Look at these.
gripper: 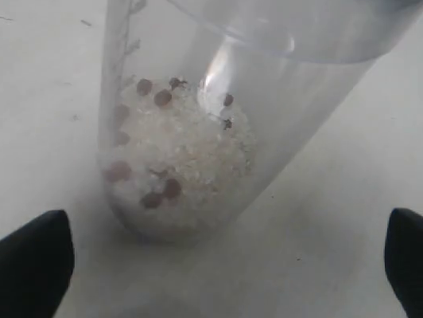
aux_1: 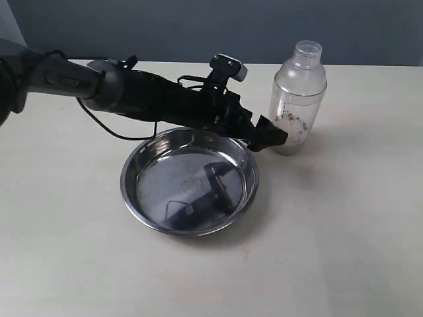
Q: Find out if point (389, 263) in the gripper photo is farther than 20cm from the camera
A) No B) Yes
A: A
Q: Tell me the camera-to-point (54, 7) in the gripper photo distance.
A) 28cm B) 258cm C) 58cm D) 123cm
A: A
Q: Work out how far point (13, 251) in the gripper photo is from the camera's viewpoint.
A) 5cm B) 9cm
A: B
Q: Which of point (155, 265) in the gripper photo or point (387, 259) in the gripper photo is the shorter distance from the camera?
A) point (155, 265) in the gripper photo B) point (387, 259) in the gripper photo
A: B
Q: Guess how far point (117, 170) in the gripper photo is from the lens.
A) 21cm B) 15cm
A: A
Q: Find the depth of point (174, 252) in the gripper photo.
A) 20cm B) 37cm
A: A
